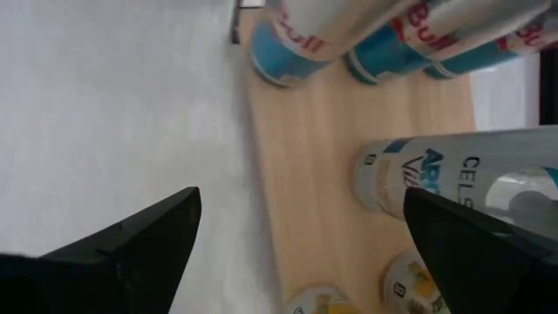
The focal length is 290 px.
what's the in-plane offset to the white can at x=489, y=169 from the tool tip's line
right by 81 mm, then up by 8 mm
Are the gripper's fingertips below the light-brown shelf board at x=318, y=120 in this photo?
yes
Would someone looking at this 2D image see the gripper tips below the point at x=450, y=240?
no
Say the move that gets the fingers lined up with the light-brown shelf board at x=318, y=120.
right by 20 mm, then up by 6 mm
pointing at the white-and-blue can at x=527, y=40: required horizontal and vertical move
right by 135 mm, then up by 61 mm
